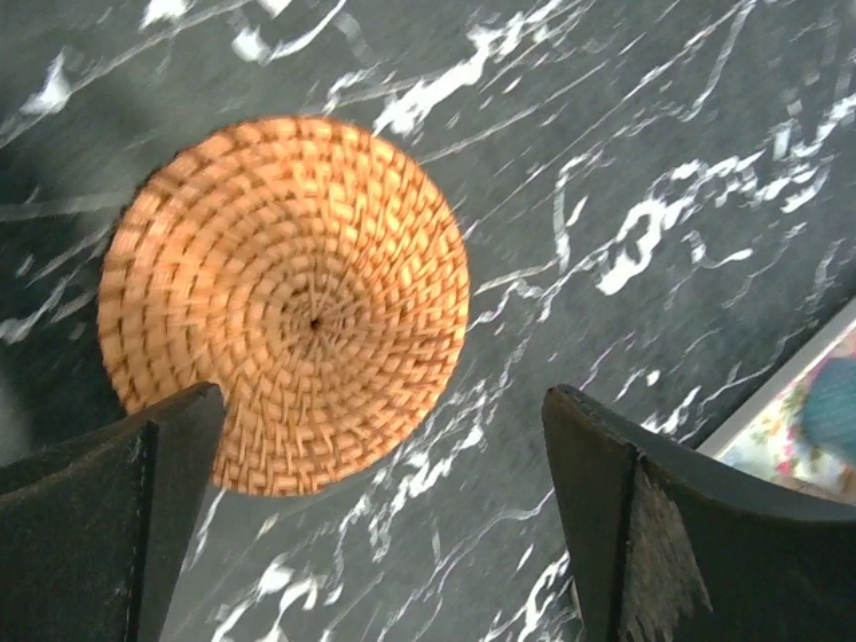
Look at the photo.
**How far forward must the end effector still travel before its fingertips come level with the smooth orange-brown coaster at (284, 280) (centimeters)?**
2.8 cm

**The smooth orange-brown coaster is to the right of the end effector, true?**
Nope

